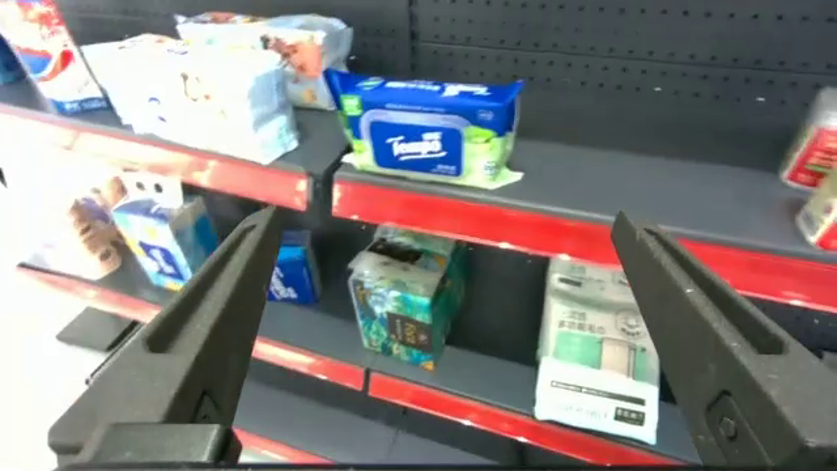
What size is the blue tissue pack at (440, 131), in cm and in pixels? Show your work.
Actual span: about 16.8 cm
Opposite edges: (344, 127), (514, 135)
Span in the image = sqrt((514 - 344)^2 + (135 - 127)^2) = 170 px
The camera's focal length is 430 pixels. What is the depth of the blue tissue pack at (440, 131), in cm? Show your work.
Distance = focal length * actual span / span in the image = 430 * 16.8 / 170 = 42.5 cm
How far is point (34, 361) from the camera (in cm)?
122.3
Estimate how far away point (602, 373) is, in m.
0.643
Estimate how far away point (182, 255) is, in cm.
73.7
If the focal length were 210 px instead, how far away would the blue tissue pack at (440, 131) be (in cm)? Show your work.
Distance = focal length * actual span / span in the image = 210 * 16.8 / 170 = 20.8 cm
